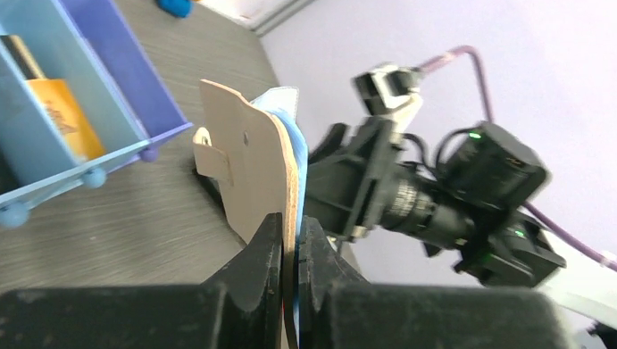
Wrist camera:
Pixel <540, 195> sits 739 mm from the camera.
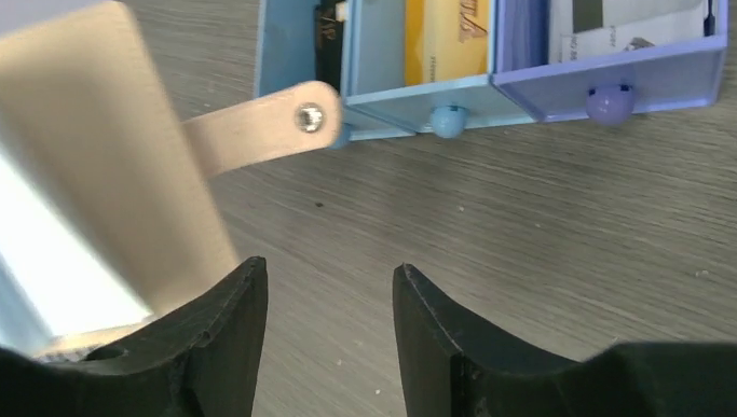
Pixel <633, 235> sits 230 mm from the camera.
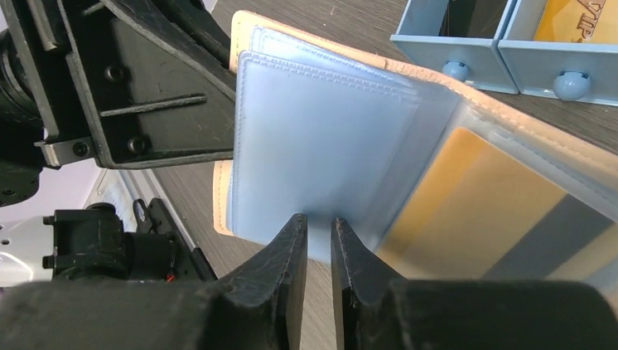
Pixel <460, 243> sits 125 mm from the camera.
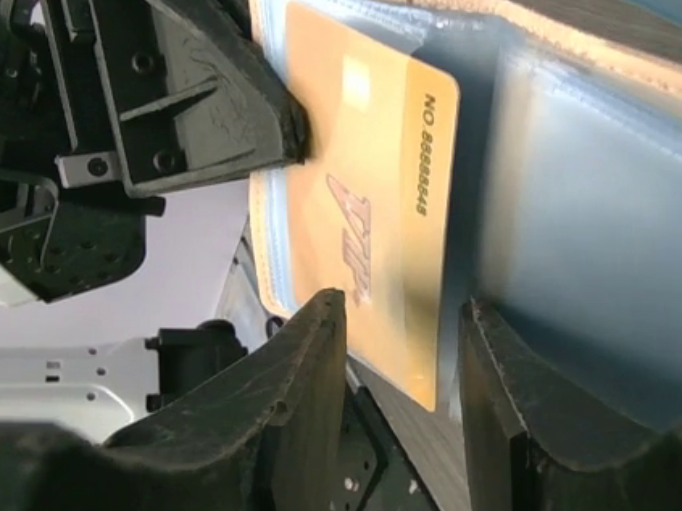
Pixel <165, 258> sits 832 mm from the camera.
